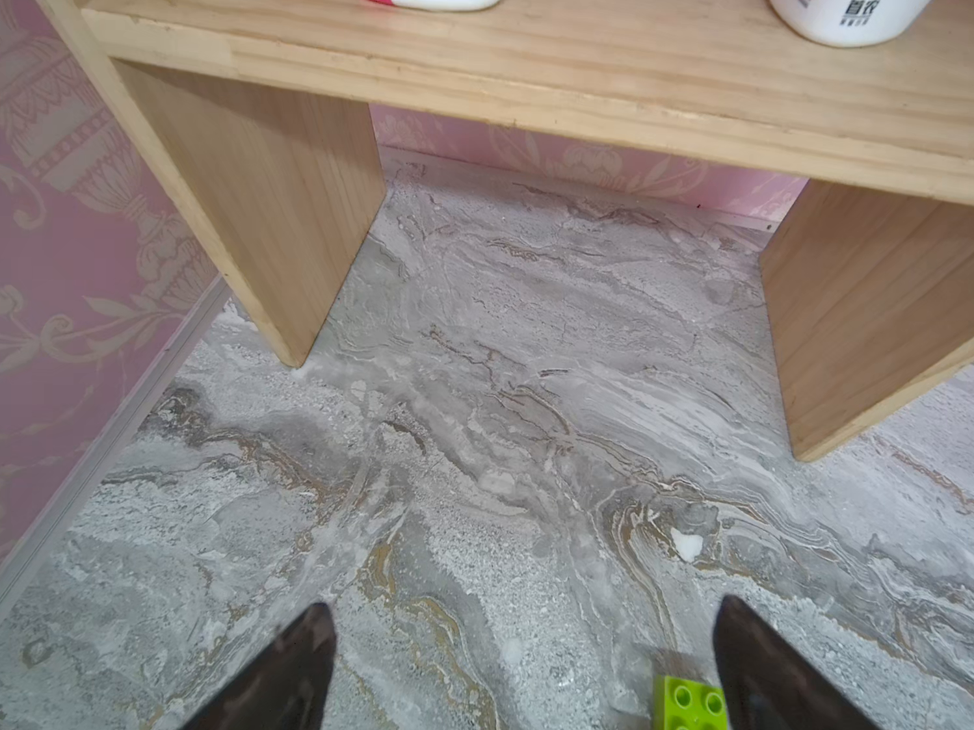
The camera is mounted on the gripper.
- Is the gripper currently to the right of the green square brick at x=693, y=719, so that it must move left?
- no
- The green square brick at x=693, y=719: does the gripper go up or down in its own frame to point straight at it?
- down
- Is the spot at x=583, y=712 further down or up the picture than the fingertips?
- down
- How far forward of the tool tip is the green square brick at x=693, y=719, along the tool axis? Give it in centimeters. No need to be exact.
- approx. 6 centimeters
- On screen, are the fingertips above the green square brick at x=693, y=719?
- yes
